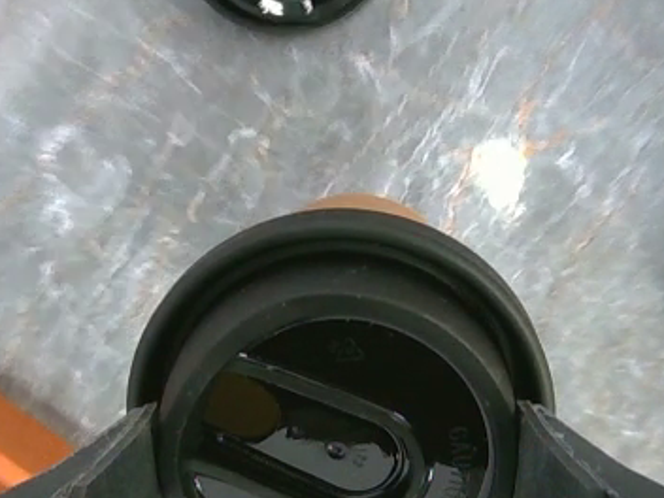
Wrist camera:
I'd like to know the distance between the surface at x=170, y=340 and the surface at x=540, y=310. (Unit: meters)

0.239 meters

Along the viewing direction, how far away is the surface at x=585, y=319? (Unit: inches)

13.7 inches

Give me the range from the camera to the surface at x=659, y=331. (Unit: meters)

0.352 meters

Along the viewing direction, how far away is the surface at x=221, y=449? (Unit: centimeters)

14.3 centimeters

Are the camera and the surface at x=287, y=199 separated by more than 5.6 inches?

yes

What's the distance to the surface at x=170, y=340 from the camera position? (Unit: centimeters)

14.7 centimeters

